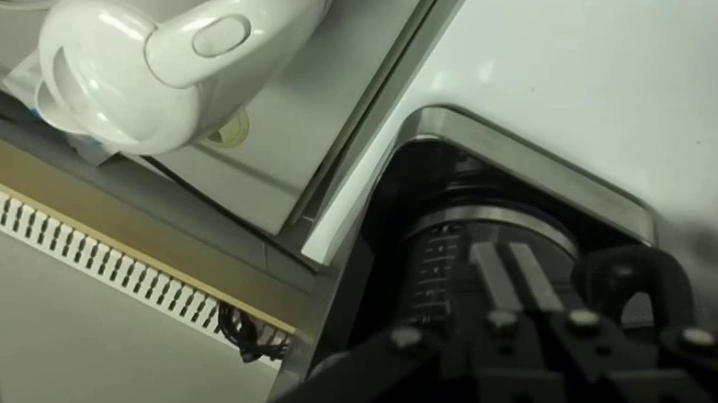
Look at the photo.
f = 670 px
Depth to the spot at (686, 300), please. Measure in cm. Answer: 37.7 cm from the camera.
closest to cam between the spot at (186, 122) and the spot at (281, 172)? Answer: The spot at (186, 122) is closer to the camera.
Which is nearer to the camera, would you say: the spot at (604, 365) or the spot at (712, 36)? Answer: The spot at (604, 365) is closer.
The spot at (79, 46) farther than the spot at (333, 397) by, in cm? Answer: Roughly 29.6 cm.
Please estimate how far the spot at (686, 300) lies from the spot at (186, 122). Measure in cm. Answer: Straight line: 31.4 cm.
